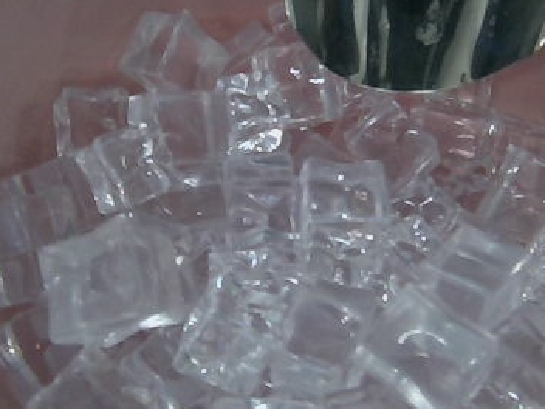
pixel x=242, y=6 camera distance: 0.23 meters
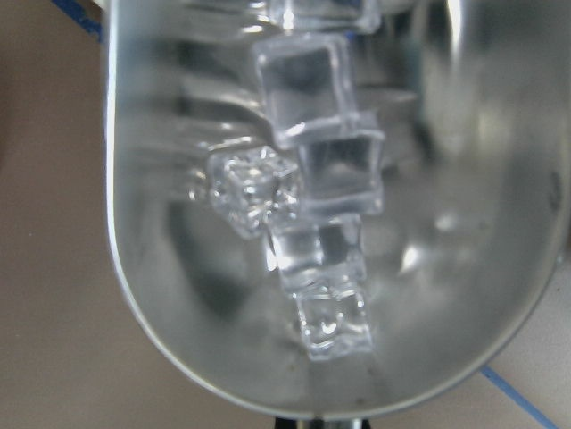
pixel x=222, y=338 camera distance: 0.21 meters
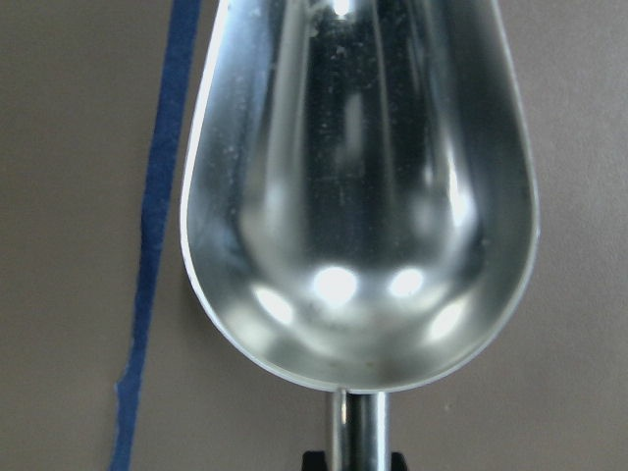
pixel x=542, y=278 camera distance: 0.17 meters
